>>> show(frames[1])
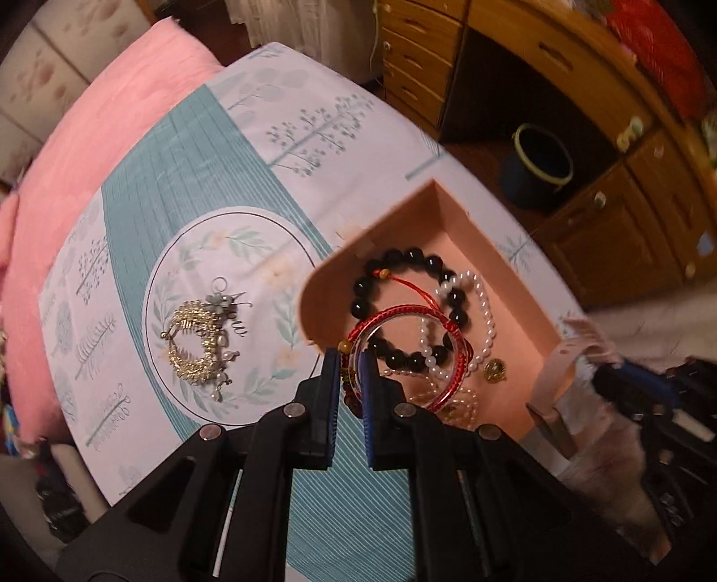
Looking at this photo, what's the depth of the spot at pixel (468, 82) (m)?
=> ~0.654 metres
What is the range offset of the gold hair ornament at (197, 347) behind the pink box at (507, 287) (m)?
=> ~0.038 metres
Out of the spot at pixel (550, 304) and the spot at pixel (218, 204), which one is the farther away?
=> the spot at pixel (218, 204)
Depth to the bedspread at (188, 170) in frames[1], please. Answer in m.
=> ~0.257 metres
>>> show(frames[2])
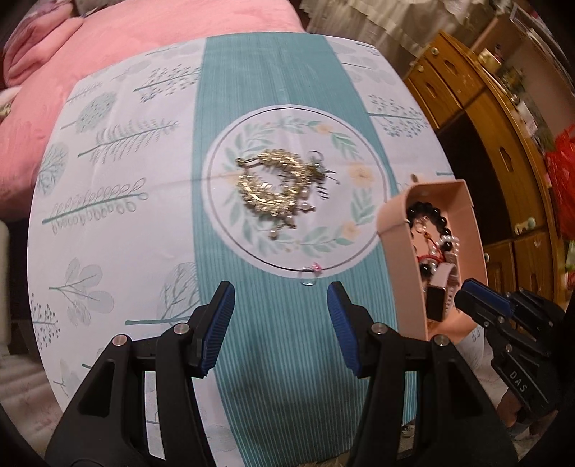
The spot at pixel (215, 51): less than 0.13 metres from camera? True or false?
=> false
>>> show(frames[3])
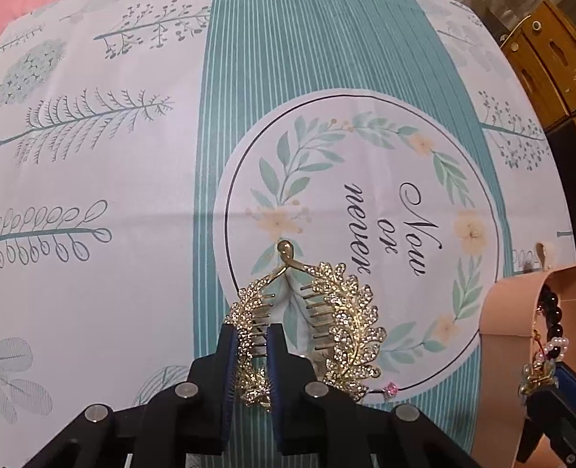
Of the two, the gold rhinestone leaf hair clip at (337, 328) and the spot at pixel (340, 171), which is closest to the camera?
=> the gold rhinestone leaf hair clip at (337, 328)
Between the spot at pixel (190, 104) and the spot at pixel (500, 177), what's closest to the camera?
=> the spot at pixel (190, 104)
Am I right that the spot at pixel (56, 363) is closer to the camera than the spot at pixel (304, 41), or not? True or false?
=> true
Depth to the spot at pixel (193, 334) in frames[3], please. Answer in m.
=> ~0.143 metres
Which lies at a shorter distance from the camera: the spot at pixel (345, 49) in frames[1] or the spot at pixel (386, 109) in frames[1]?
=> the spot at pixel (386, 109) in frames[1]
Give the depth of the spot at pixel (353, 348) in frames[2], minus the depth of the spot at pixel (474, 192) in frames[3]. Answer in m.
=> -0.119 metres
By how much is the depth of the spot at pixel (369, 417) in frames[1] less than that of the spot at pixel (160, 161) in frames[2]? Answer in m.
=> 0.129 metres
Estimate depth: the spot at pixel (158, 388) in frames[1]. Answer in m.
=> ~0.212 metres
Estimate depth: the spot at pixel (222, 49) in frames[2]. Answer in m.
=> ~0.271 metres
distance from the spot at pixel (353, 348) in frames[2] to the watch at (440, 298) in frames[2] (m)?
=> ~0.166 metres
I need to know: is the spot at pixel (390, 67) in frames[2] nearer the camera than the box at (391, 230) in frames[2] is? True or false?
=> false
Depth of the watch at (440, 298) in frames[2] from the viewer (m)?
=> ~0.170 metres
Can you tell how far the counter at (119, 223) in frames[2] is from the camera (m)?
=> ~0.185 metres
